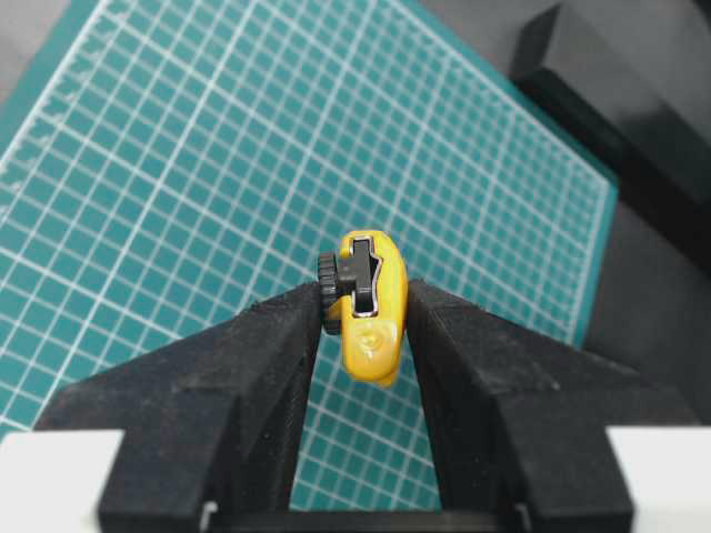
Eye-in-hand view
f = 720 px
**Question:** Find the distance between the point at column 234, row 181 and the camera.
**Answer:** 0.285m

**Question:** How far away does the point at column 120, row 121 sit from the point where this was shot?
**Answer:** 0.263m

**Question:** Checking: how far is the cutter at column 367, row 305 from my camera right now?
**Answer:** 0.140m

**Question:** Need depth of the point at column 653, row 351 from the camera.
**Answer:** 0.414m

**Question:** Can you tell me which is farther away, the point at column 113, row 20 or the point at column 370, row 208?
**Answer:** the point at column 370, row 208

**Question:** how far is the point at column 139, row 72 from the cutter at column 367, row 305 in real life
**Answer:** 0.174m

